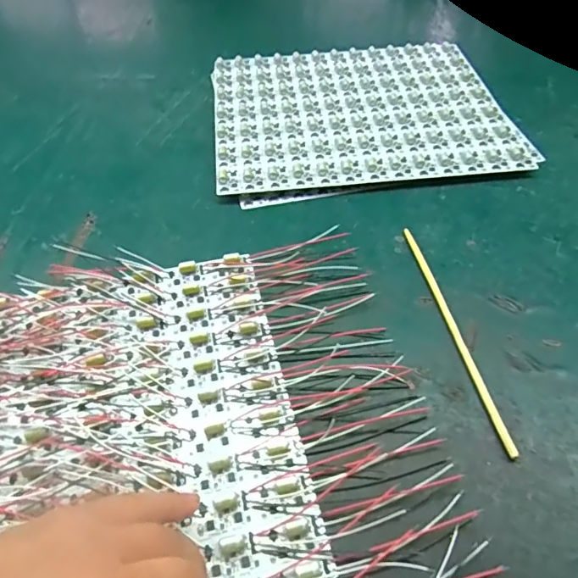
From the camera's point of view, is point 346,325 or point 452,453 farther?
point 346,325

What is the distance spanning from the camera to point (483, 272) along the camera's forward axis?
385 mm

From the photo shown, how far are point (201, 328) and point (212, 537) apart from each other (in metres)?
0.14

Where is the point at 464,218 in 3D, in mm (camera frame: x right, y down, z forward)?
(151, -61, 425)

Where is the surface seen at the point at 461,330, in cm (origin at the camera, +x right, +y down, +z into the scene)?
(12.2, 2.9, 35.1)

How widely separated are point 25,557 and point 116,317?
0.638 feet

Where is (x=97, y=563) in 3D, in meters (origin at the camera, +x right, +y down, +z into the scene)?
(-0.071, 0.102, 0.184)

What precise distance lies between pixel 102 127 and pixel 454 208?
14.65 inches

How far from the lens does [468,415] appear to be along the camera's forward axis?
31.0cm

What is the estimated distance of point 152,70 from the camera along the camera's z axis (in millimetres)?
598

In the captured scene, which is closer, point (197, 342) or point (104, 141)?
point (197, 342)

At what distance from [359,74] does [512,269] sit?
0.30 m

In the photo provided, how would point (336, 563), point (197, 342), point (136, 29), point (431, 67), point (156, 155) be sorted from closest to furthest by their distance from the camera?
point (336, 563) → point (197, 342) → point (156, 155) → point (431, 67) → point (136, 29)

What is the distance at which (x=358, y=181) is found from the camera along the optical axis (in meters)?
0.45

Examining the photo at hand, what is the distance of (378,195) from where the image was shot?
444 millimetres

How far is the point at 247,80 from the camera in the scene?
56.1 centimetres

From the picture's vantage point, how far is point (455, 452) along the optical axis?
0.30 metres

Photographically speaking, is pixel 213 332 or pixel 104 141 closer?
pixel 213 332

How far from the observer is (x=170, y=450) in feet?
0.97

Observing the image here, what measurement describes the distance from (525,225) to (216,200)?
0.27m

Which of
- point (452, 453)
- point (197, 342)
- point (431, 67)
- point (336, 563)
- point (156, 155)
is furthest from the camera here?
point (431, 67)

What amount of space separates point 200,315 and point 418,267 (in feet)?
0.57

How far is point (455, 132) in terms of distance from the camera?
48.9 centimetres
